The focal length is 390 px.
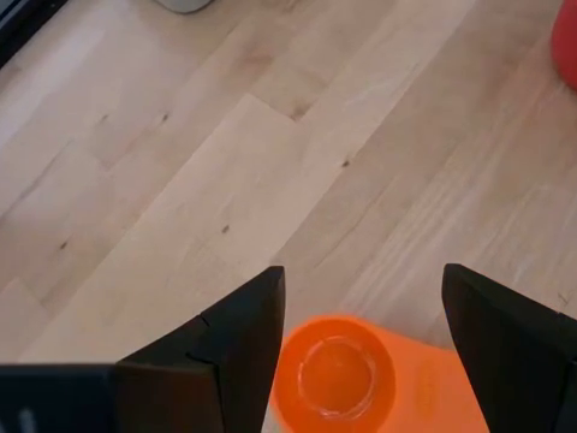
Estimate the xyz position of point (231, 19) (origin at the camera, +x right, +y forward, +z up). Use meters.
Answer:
(-0.043, 0.302, 0.149)

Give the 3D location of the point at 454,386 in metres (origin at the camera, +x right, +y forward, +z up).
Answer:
(0.074, 0.165, -0.076)

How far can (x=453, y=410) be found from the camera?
163 mm

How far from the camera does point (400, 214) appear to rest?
0.22 meters

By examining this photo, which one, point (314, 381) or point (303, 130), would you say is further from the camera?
point (303, 130)

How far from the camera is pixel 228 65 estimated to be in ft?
0.95

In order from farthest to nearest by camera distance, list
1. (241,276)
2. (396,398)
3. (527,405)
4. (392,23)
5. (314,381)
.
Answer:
1. (392,23)
2. (241,276)
3. (314,381)
4. (396,398)
5. (527,405)

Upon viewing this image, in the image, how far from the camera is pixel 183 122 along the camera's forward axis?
0.928ft

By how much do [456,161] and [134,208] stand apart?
0.21 metres

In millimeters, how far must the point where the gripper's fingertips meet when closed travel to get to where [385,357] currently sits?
85

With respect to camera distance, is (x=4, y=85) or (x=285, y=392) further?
(x=4, y=85)

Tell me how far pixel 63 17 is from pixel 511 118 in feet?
1.21

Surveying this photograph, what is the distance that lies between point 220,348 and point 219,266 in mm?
180

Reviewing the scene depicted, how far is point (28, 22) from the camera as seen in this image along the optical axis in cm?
35.4

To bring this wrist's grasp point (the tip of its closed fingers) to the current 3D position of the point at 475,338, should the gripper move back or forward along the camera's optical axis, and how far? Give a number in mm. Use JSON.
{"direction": "back", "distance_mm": 25}

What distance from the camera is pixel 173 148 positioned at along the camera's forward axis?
27.8 cm

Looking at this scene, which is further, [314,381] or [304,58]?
[304,58]

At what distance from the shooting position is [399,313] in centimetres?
20.3

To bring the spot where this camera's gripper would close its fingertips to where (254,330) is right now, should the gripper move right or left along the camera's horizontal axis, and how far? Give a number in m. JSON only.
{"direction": "left", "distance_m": 0.028}

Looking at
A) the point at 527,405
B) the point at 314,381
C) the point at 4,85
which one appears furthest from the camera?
the point at 4,85

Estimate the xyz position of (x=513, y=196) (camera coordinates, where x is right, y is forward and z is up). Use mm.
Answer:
(125, 204, 11)

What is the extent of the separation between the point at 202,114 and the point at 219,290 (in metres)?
0.12

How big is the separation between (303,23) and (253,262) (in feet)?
0.58

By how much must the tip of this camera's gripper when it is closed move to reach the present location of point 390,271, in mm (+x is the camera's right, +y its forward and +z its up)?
(34, 103, -10)

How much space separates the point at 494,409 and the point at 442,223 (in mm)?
147

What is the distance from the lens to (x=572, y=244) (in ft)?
0.62

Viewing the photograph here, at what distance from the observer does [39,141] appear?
0.31m
